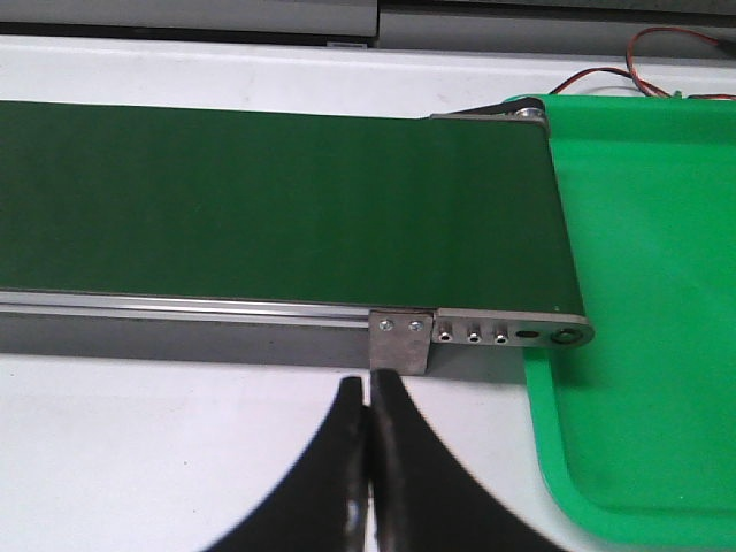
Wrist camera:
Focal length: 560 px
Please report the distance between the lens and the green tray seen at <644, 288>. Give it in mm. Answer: 376 mm.
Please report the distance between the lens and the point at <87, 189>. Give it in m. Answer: 0.333 m.
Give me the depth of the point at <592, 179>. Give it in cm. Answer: 43.6 cm.
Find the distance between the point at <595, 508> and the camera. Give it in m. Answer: 0.269 m.
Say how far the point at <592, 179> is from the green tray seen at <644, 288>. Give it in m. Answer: 0.100 m.
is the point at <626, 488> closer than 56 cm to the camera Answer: Yes.
